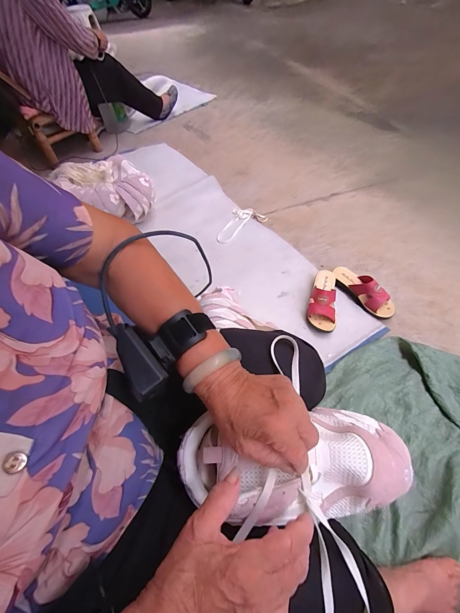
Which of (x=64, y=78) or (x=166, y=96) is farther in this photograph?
(x=166, y=96)

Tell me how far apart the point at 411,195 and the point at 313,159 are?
1.704 ft

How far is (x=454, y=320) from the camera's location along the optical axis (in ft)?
2.893

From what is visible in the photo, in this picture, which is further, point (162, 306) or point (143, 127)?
point (143, 127)

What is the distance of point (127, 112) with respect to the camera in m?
1.714

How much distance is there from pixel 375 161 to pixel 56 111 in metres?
1.556

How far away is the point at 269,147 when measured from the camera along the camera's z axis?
151.9cm

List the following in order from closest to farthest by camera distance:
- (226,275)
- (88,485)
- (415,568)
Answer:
1. (88,485)
2. (415,568)
3. (226,275)

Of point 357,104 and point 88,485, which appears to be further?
point 357,104

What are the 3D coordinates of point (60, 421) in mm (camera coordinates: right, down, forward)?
(-124, 84, 210)

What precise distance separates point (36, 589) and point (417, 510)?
706 mm

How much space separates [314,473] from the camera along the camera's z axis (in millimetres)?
287

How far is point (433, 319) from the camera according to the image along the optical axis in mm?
891

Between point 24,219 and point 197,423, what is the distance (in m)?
0.261

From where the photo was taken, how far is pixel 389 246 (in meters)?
1.098

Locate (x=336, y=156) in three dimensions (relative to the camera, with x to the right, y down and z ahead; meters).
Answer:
(0.556, -0.783, 1.493)

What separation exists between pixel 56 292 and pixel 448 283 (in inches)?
45.77

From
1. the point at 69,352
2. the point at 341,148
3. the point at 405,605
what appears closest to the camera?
the point at 69,352

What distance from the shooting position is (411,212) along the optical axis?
1216 mm

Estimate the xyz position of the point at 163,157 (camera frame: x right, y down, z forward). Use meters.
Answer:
(-0.356, -0.796, 1.522)

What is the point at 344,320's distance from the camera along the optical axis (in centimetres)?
88.6

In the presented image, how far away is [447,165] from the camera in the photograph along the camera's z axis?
4.895 feet

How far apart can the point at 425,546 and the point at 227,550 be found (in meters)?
0.595
